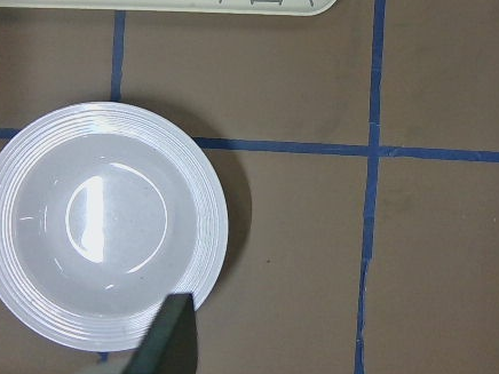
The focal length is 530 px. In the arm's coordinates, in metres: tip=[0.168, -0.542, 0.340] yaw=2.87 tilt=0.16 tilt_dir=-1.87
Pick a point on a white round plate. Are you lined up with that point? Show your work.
White round plate: at (102, 219)
Spot straight below the gripper: (328, 189)
Error right in the picture ~ -0.212 m
Error up in the picture ~ -0.023 m
Picture right, in the arm's axes = (cos(yaw), sin(yaw)) = (cos(2.87), sin(2.87)) = (-0.963, 0.268)
Picture up, in the arm's axes = (-sin(yaw), cos(yaw)) = (-0.268, -0.963)
Move = error right * picture right + error up * picture up = -0.212 * (-0.963, 0.268) + (-0.023) * (-0.268, -0.963) = (0.210, -0.035) m
New position = tip + move = (0.168, -0.542) + (0.210, -0.035) = (0.378, -0.577) m
Distance to move = sqrt(0.210**2 + (-0.035)**2) = 0.213 m
Lined up (within 0.02 m)? 0.213 >= 0.02, so no
